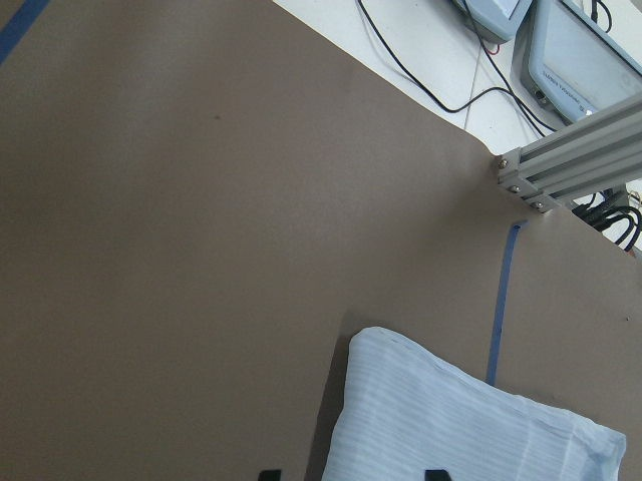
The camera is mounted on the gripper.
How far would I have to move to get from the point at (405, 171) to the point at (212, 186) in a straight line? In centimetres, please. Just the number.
16.6
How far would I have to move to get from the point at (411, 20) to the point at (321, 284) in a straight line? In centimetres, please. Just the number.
43.4
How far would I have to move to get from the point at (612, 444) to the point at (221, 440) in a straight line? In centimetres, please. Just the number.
37.3
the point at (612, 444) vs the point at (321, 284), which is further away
point at (612, 444)
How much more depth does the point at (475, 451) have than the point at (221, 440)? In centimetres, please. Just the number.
8.9
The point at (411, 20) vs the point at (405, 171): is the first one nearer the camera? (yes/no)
No.
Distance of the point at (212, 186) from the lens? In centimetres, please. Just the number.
29.9
